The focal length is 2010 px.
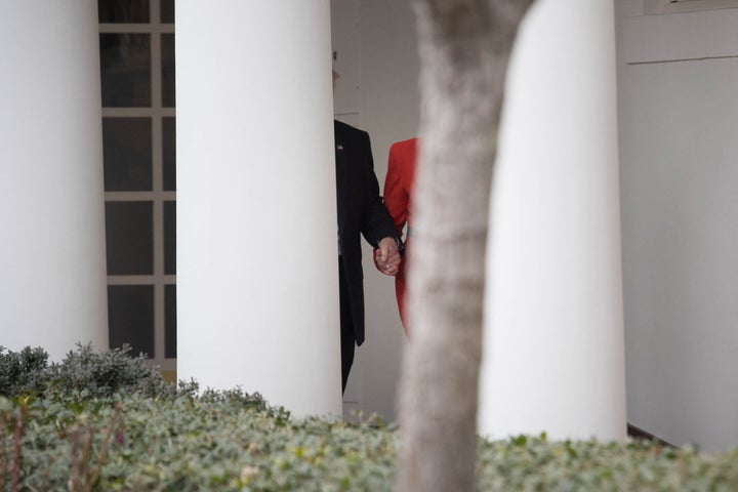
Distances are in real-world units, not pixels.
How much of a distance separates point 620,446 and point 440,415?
74.7 inches

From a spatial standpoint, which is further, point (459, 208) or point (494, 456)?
point (494, 456)

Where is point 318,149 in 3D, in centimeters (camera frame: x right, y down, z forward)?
(-25, -48, 1001)

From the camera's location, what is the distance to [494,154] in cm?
456

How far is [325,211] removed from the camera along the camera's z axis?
33.2ft

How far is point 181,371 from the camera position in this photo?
9992 millimetres

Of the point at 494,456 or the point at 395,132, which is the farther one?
the point at 395,132

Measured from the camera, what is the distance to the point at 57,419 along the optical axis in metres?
7.93

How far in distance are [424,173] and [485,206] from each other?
18 cm

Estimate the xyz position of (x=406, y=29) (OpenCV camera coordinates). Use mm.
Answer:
(312, -1806, 16750)

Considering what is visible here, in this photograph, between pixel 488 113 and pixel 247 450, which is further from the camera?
pixel 247 450

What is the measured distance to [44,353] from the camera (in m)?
10.5

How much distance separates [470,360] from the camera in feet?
15.1

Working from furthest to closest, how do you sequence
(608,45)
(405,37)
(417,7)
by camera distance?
(405,37), (608,45), (417,7)

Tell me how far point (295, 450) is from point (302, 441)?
17.1 inches

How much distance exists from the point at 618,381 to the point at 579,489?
3564mm

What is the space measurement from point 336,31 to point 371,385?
117 inches

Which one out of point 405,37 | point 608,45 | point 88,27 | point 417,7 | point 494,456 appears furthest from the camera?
point 405,37

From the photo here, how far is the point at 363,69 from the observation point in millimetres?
16734

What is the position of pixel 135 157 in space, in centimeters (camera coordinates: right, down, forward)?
(-220, -84, 1902)

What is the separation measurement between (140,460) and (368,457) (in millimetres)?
978

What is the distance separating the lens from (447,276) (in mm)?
4527

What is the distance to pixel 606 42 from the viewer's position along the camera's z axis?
28.7 feet
